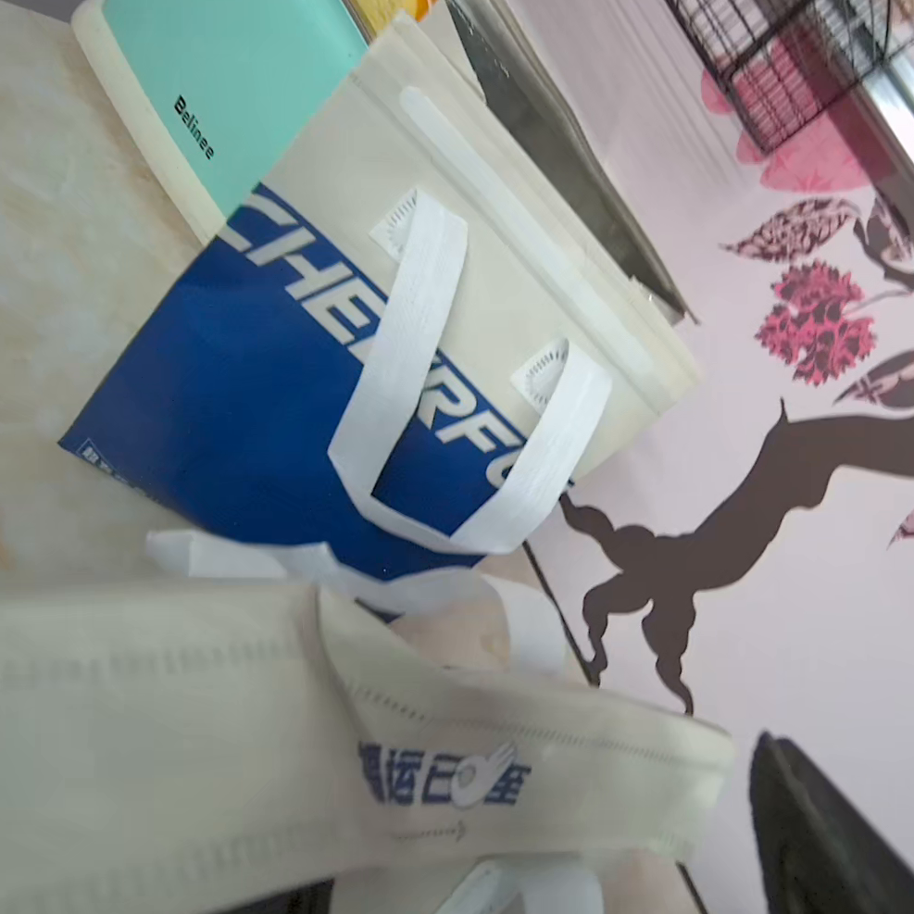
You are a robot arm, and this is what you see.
Measured at the fingertips, my distance to the white handle located at (x=405, y=345) is 18.2 cm.
